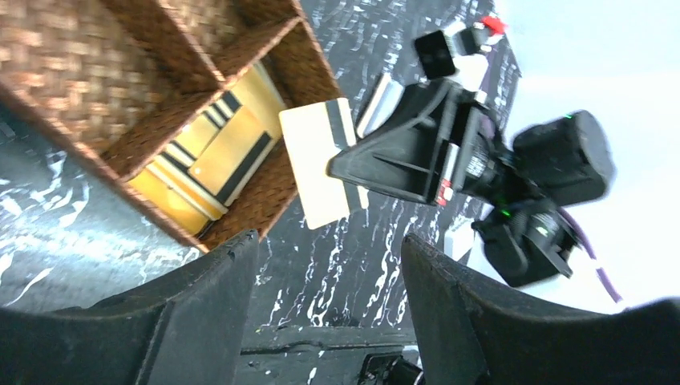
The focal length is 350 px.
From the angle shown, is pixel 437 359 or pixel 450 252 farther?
pixel 450 252

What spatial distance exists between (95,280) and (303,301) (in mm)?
246

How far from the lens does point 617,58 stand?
2.536 feet

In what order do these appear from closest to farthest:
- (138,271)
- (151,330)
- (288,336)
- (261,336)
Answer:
(151,330)
(138,271)
(261,336)
(288,336)

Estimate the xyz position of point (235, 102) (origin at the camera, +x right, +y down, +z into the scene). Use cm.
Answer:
(-9.2, -8.7, 32.3)

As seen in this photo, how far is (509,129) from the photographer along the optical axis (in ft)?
3.065

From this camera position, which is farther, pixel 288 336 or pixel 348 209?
pixel 288 336

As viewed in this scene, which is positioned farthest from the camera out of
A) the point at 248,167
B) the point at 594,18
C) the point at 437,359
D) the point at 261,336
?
the point at 594,18

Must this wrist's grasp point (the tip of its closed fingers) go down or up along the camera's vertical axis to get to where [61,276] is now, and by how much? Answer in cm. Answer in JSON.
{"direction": "down", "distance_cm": 4.2}

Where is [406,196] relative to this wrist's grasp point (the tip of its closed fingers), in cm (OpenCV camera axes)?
(5.8, -1.7, 11.7)

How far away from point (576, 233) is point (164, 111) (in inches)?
15.59

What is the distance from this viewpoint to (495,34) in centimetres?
28.9

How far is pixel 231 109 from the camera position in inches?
12.60

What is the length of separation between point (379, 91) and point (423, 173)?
25.2 centimetres

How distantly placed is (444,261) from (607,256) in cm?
84.1

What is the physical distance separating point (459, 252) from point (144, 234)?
2.156 ft

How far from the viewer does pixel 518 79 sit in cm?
92.3

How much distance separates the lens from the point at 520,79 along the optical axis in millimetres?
939

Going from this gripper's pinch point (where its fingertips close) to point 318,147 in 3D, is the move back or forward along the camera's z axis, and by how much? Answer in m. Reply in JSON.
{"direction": "forward", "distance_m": 0.093}

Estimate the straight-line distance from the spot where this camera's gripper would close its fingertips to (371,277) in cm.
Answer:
43.6

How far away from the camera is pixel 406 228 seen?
62.1 cm

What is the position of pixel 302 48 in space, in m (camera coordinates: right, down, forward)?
(-0.027, -0.130, 0.305)

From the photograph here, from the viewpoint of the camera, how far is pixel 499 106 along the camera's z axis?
85.3cm

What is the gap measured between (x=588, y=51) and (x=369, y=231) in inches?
27.58

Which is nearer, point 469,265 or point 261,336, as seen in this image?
point 261,336

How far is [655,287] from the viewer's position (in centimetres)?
67.1

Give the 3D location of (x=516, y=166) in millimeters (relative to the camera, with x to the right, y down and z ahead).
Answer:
(160, -26, 303)
